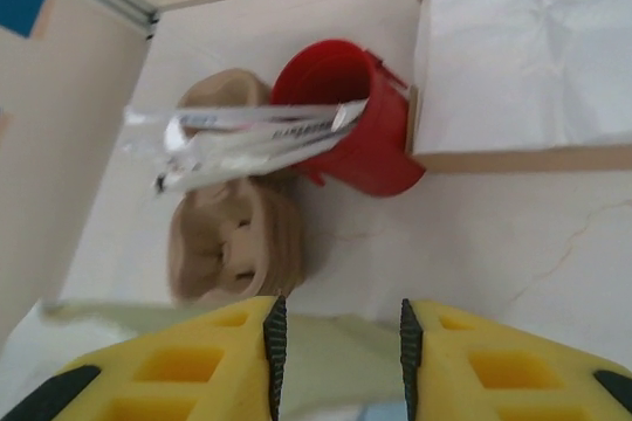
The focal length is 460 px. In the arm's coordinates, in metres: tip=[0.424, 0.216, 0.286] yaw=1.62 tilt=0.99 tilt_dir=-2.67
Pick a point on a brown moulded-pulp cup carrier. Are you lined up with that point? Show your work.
Brown moulded-pulp cup carrier: pixel (240, 226)
Spot straight below the gripper: (552, 342)
Gap right in the picture ≈ -0.241 m
Gap up in the picture ≈ 0.099 m
Picture right, in the arm's axes = (cos(yaw), sin(yaw)) = (cos(1.62), sin(1.62)) = (-0.049, 0.999)
Picture up, in the arm's axes = (-sin(yaw), cos(yaw)) = (-0.999, -0.049)
Move = gap right · picture right + gap up · picture up = -0.241 · (-0.049, 0.999) + 0.099 · (-0.999, -0.049) = (-0.087, -0.246) m
Goal = tip + move = (0.424, 0.216) + (-0.087, -0.246) = (0.337, -0.030) m
Length of the move = √((-0.087)² + (-0.246)²) = 0.261 m
Lined up (within 0.02 m)? 0.261 ≥ 0.02, so no
